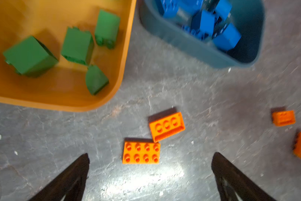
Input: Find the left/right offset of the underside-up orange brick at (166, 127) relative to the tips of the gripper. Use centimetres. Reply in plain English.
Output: The left-right offset of the underside-up orange brick at (166, 127) with respect to the end effector is 3.2 centimetres to the right.
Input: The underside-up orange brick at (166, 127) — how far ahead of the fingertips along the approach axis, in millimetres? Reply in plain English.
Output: The approach depth from the fingertips to the underside-up orange brick at (166, 127) is about 117 millimetres.
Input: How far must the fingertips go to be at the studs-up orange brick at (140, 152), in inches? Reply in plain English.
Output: The distance from the fingertips to the studs-up orange brick at (140, 152) is 5.2 inches.
